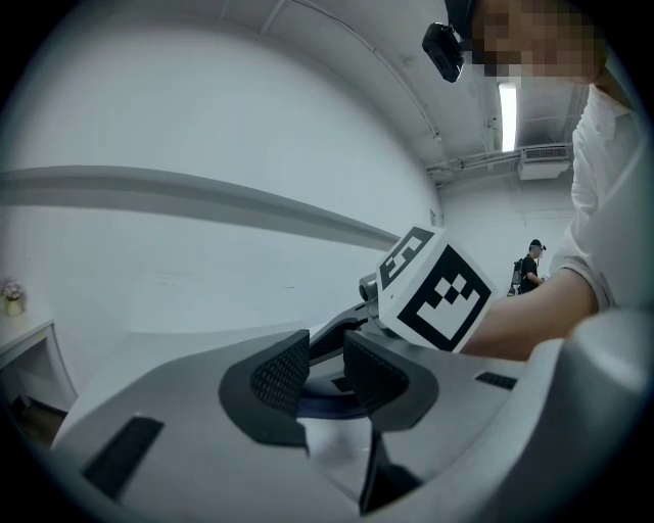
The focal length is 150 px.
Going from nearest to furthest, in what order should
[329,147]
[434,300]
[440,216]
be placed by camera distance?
[434,300], [329,147], [440,216]

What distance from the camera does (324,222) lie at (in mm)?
1093

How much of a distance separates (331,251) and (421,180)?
2217 mm

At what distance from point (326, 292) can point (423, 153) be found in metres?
2.750

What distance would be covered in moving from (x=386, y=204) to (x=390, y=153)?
718 millimetres

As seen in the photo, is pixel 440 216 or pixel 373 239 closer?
pixel 373 239

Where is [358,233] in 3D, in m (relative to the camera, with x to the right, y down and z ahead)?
(0.281, -0.223, 1.323)

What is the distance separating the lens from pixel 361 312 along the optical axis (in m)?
0.163

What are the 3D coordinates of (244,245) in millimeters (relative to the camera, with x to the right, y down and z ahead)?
(-438, -71, 774)

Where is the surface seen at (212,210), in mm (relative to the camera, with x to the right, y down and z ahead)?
(-580, -244, 663)

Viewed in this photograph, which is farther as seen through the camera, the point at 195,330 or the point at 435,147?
the point at 435,147

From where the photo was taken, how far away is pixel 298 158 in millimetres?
793

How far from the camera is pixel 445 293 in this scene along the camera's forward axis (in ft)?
0.251

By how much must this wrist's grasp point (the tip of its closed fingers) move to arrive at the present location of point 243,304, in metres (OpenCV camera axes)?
(-0.457, 0.199, 0.657)

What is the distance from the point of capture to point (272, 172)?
0.702m

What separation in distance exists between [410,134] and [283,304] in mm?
2697

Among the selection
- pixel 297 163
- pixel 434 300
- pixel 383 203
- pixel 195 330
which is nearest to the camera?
pixel 434 300

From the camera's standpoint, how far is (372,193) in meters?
1.224

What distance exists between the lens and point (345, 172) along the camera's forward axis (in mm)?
1026

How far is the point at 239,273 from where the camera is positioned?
2.484ft

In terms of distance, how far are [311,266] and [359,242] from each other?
1.746 feet

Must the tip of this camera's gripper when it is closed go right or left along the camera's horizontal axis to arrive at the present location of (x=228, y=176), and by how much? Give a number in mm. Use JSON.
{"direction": "left", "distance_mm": 443}

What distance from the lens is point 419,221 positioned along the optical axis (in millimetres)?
1947

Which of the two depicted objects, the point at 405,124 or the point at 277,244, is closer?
the point at 277,244

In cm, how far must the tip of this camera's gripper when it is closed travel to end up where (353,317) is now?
5.9

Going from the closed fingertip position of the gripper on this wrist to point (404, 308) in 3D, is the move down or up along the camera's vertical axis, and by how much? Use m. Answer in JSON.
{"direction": "up", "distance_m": 0.025}

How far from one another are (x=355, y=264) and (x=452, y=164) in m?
2.782
